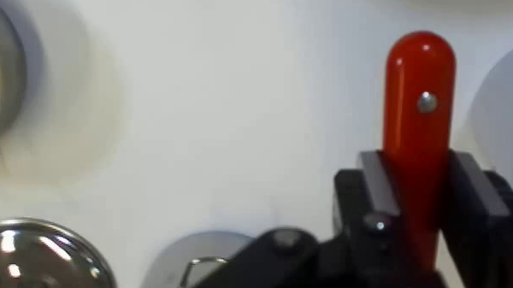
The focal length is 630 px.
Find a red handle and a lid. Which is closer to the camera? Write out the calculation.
Red handle: at (421, 67), depth ~ 15.3 cm
Lid: at (33, 274), depth ~ 35.8 cm
Depths: 15.3 < 35.8
Answer: red handle
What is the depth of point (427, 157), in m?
0.159
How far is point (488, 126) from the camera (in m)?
0.271
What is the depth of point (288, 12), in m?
0.292
